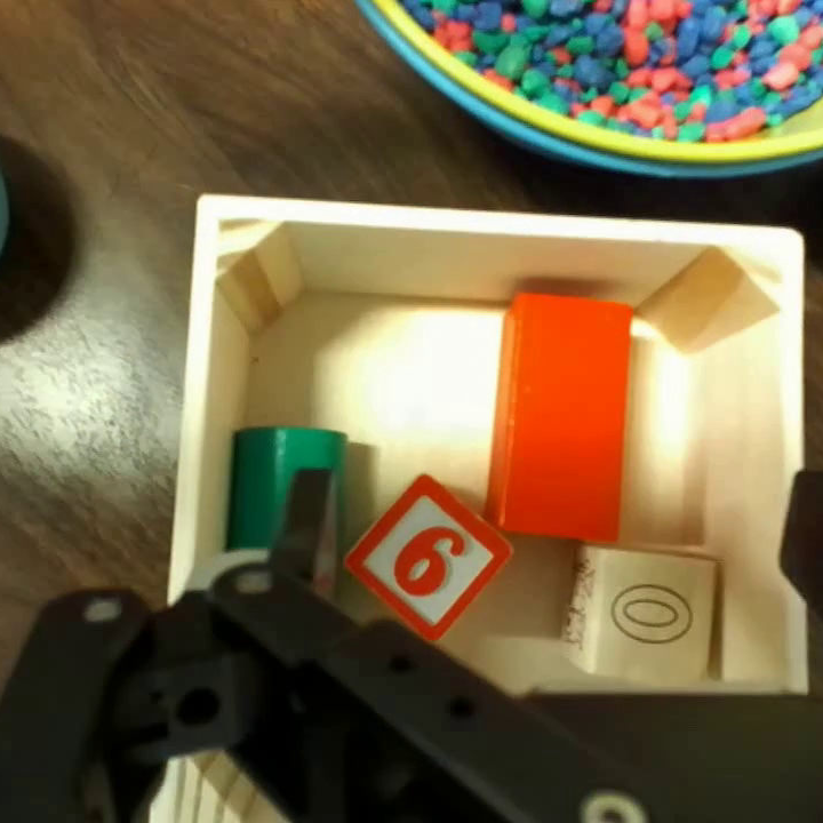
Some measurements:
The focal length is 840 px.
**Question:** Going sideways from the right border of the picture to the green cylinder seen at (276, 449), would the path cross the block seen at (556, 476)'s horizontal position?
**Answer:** yes

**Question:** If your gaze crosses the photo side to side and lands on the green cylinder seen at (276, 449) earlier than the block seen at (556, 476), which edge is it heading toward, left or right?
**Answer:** right

